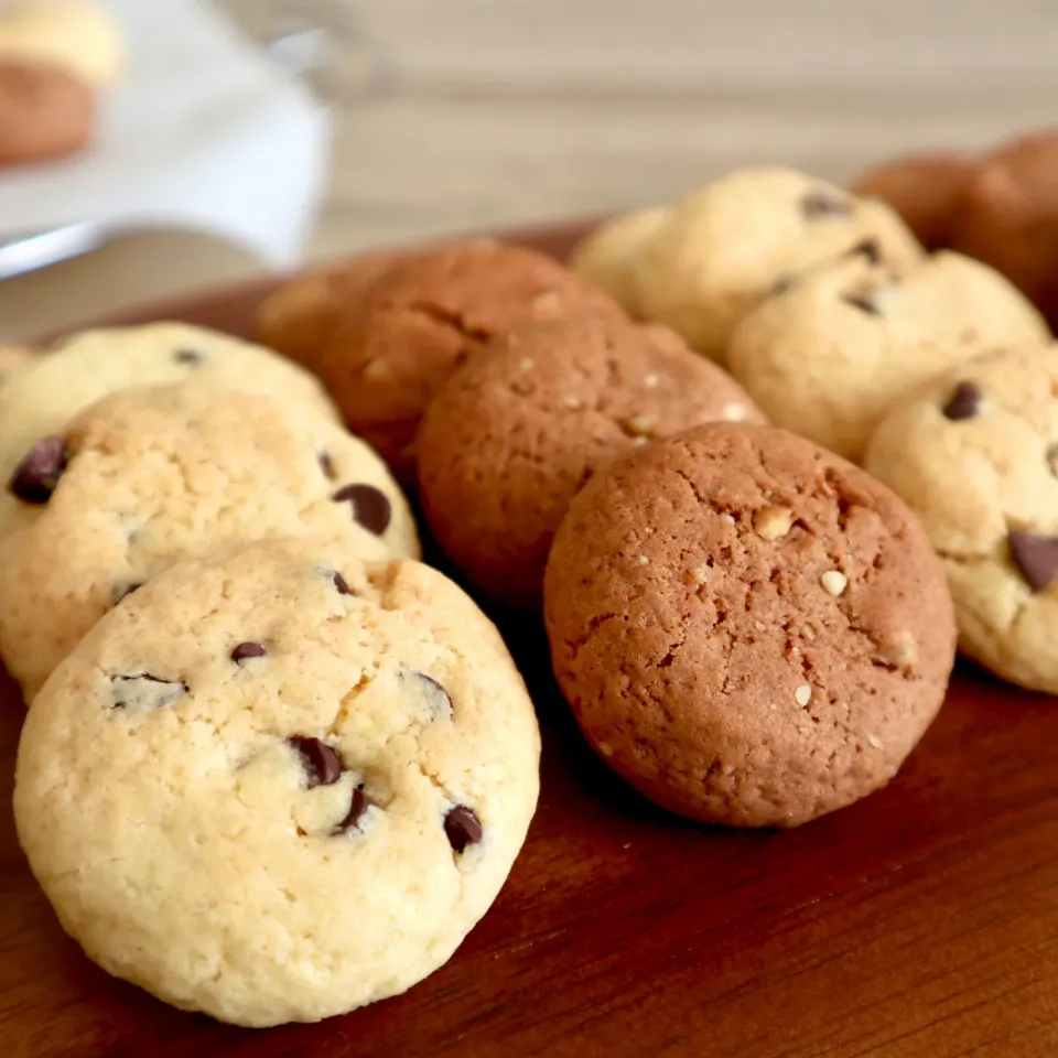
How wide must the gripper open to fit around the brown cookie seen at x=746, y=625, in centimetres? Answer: About 4.7 centimetres.
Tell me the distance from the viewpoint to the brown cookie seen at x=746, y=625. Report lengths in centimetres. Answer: It's about 20.4 centimetres away.
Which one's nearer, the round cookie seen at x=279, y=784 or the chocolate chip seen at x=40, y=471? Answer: That would be the round cookie.
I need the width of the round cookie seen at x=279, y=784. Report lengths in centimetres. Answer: 5.4 centimetres, roughly.
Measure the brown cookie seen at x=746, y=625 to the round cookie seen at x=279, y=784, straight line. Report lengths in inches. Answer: It's about 2.1 inches.
